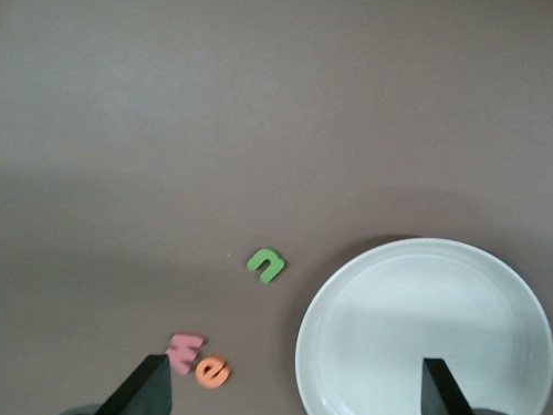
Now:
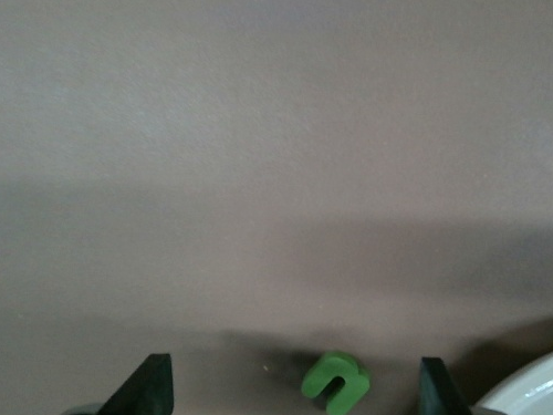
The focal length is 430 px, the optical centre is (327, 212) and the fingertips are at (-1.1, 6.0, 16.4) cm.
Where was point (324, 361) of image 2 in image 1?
[259, 250]
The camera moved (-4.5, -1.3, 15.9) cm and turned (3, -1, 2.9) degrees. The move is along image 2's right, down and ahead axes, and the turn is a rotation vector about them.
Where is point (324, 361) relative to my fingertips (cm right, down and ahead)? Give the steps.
Same point in image 1: (259, 250)
Lens distortion: small
Without the rotation = (259, 250) rotated by (-3, 1, -2.9) degrees = (269, 276)
Parallax in y = 276 - 361 = -85 px
Pixels from centre = 276 - 212 = 64 px
Depth = (focal length * move down - pixels from centre * move ahead) / parallax = (430 * (-1.3) - 64 * 15.9) / (-85) = (-559 - 1017.6) / (-85) = -1576.6 / (-85) = 18.5 cm
Right of the camera = (x - centre x) * depth / focal length = (324 - 327) * 18.5 / 430 = -0.1 cm
Down from the camera = (y - centre y) * depth / focal length = (361 - 212) * 18.5 / 430 = 6.4 cm
Offset = (right, down, depth) - fingertips = (-0.1, 6.4, 18.5) - (-1.1, 6.0, 16.4) = (1.0, 0.4, 2.1) cm
Would closing now pinch that exact spot? no
